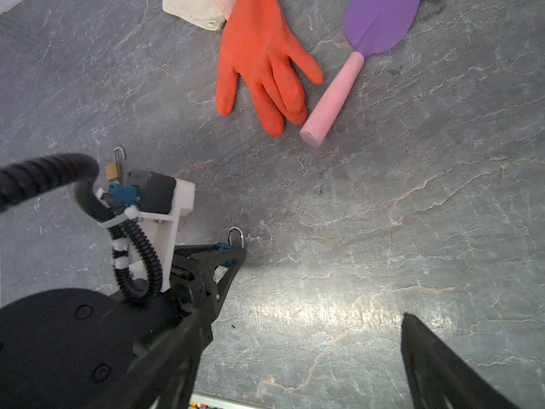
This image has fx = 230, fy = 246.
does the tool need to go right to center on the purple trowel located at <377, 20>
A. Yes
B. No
A
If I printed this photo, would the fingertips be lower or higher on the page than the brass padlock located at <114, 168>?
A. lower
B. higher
A
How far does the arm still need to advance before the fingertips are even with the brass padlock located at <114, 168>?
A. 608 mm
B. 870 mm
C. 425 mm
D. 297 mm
D
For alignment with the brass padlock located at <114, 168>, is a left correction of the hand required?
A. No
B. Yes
B
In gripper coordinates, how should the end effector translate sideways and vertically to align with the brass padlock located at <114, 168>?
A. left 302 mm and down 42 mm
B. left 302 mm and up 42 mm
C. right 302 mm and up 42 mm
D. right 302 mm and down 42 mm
A
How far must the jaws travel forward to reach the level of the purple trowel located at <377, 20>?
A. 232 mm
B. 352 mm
A
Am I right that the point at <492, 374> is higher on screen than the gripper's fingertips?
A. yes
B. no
B
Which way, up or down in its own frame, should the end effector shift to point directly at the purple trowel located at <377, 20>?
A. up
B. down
A
